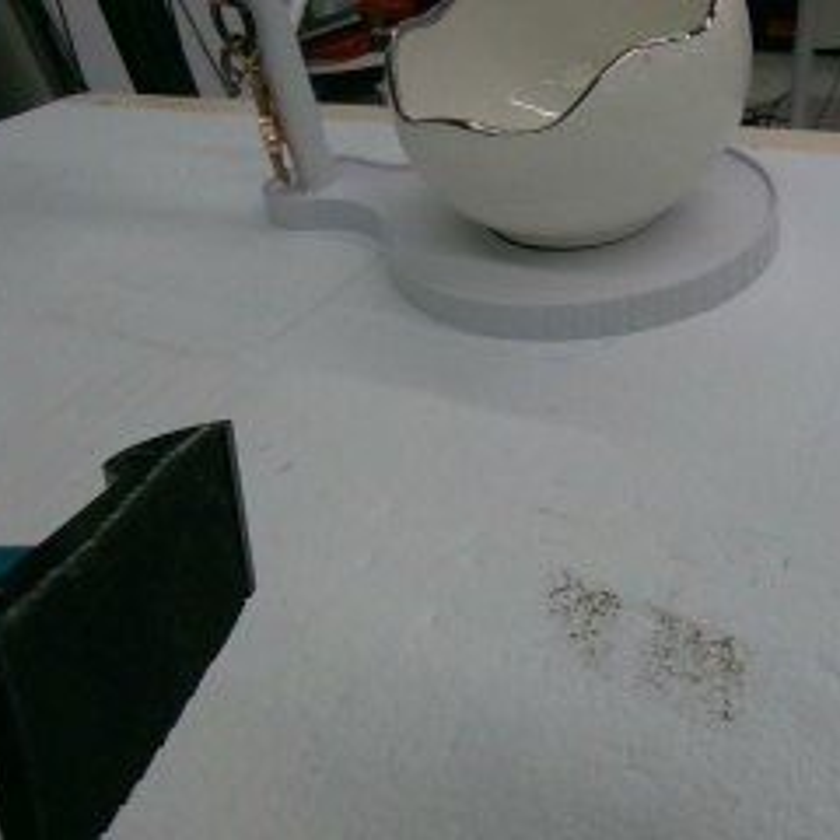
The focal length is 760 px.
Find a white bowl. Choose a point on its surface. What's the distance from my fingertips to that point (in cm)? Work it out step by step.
Where the fingertips would meet: at (585, 463), depth ≈ 11.2 cm
White bowl: at (526, 82), depth ≈ 33.0 cm
Forward = object depth - fingertip depth = 33.0 - 11.2 = 21.8 cm
Right of the fingertips ≈ -0.8 cm
Down from the fingertips ≈ -15.3 cm
Distance = √(forward² + right² + down²) = √(21.8² + (-0.8)² + (-15.3)²) = 26.6 cm
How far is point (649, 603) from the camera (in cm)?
18.4
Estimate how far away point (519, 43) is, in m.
0.325
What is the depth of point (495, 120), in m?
0.325
